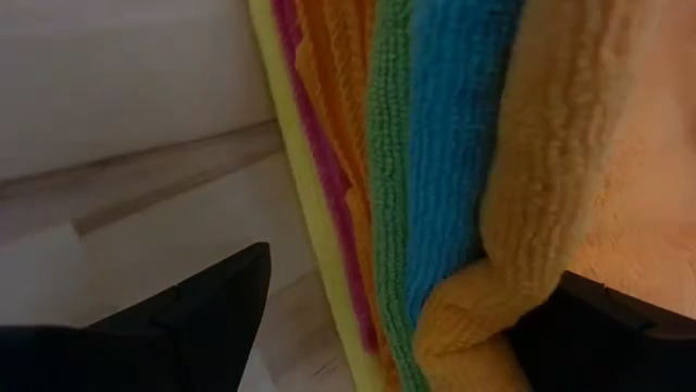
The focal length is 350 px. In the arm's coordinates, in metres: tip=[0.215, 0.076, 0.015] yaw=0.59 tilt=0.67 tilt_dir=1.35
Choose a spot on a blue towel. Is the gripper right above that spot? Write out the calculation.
Blue towel: at (462, 28)
Spot straight below the gripper: (367, 259)
Gap right in the picture ≈ -0.021 m (measured in the arm's xy plane; from this camera angle, the point appears right of the landing spot)
Gap up in the picture ≈ 0.043 m
Picture right, in the arm's axes = (cos(yaw), sin(yaw)) = (cos(0.59), sin(0.59)) = (0.831, 0.556)
Picture up, in the arm's axes = (-sin(yaw), cos(yaw)) = (-0.556, 0.831)
Move = gap right × picture right + gap up × picture up = -0.021 × (0.831, 0.556) + 0.043 × (-0.556, 0.831) = (-0.041, 0.024) m
Goal = tip + move = (0.215, 0.076) + (-0.041, 0.024) = (0.174, 0.100) m
Distance to move = √((-0.041)² + 0.024²) = 0.048 m
Lined up (within 0.02 m)? 0.048 ≥ 0.02, so no
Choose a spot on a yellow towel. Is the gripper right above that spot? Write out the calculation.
Yellow towel: at (320, 224)
Spot straight below the gripper: (367, 259)
Gap right in the picture ≈ -0.012 m
Gap up in the picture ≈ 0.012 m
Picture right, in the arm's axes = (cos(yaw), sin(yaw)) = (cos(0.59), sin(0.59)) = (0.831, 0.556)
Picture up, in the arm's axes = (-sin(yaw), cos(yaw)) = (-0.556, 0.831)
Move = gap right × picture right + gap up × picture up = -0.012 × (0.831, 0.556) + 0.012 × (-0.556, 0.831) = (-0.017, 0.003) m
Goal = tip + move = (0.215, 0.076) + (-0.017, 0.003) = (0.198, 0.079) m
Distance to move = √((-0.017)² + 0.003²) = 0.017 m
Lined up (within 0.02 m)? 0.017 < 0.02, so yes
